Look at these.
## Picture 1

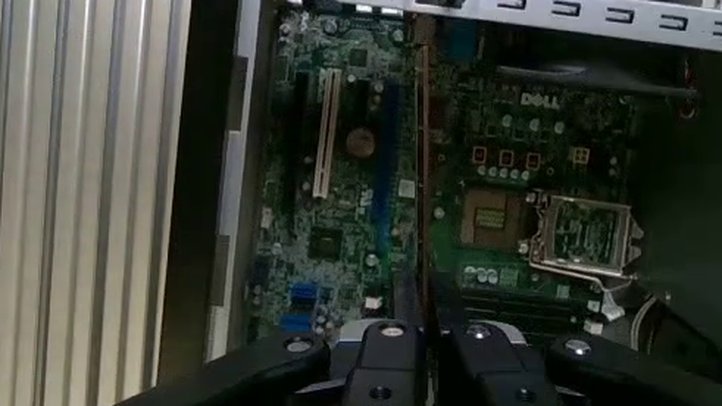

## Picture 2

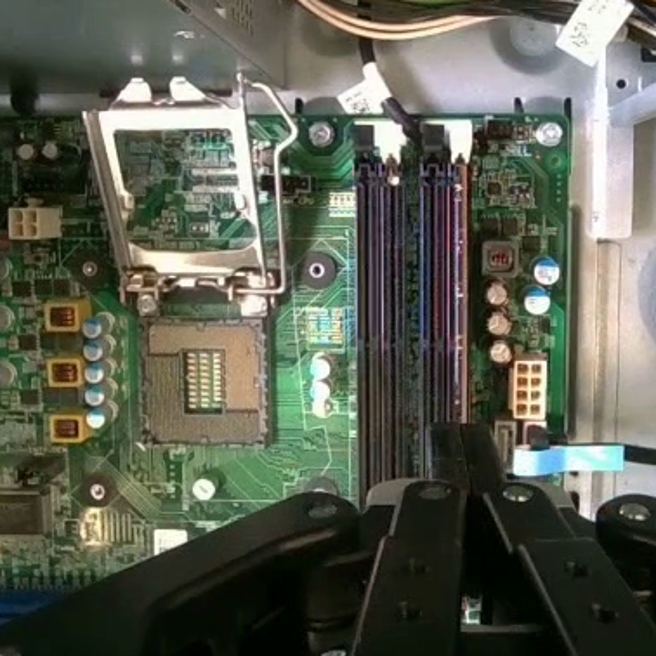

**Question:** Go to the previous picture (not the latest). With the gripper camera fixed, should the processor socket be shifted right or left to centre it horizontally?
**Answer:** Left.

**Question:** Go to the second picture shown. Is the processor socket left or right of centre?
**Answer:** Left.

